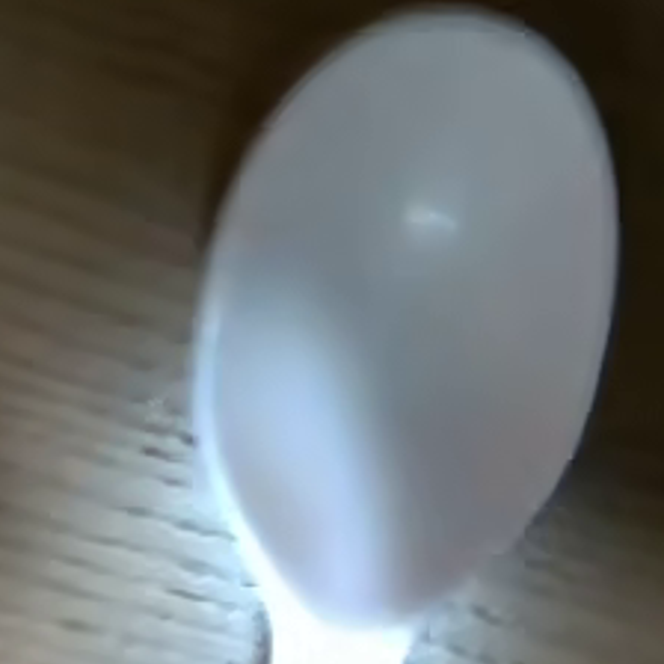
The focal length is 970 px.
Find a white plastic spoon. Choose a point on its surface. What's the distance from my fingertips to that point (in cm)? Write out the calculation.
Where the fingertips would meet: pixel (333, 623), depth: about 9.5 cm
White plastic spoon: pixel (407, 354), depth: about 8.4 cm
Ahead = object depth - fingertip depth = 8.4 - 9.5 = -1.1 cm
Right of the fingertips: about 0.7 cm
Down from the fingertips: about -2.7 cm
Straight-line distance = sqrt(ahead^2 + right^2 + down^2) = sqrt((-1.1)^2 + 0.7^2 + (-2.7)^2) = 3.0 cm
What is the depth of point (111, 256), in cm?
8.6
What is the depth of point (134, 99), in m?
0.08
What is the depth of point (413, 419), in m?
0.09
